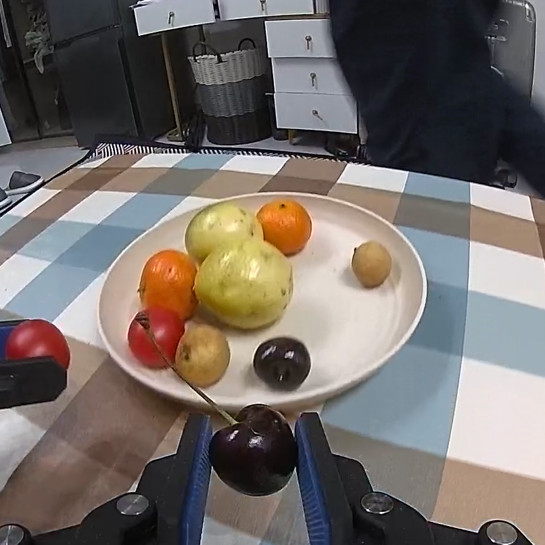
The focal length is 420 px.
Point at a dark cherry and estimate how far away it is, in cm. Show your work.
Position in the image: (252, 454)
Opposite edges: (224, 482), (288, 425)
Size in the image = sqrt((288 - 224)^2 + (482 - 425)^2) = 86 px
Real size ≈ 2.5 cm
Depth = focal length * real size / size in the image = 420 * 2.5 / 86 = 12.2 cm
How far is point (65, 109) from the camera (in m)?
2.33
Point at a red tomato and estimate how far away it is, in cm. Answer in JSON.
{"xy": [34, 337], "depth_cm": 18.2}
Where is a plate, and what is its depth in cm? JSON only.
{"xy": [353, 328], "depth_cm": 25.3}
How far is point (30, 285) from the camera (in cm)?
34.4
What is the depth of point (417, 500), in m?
0.17
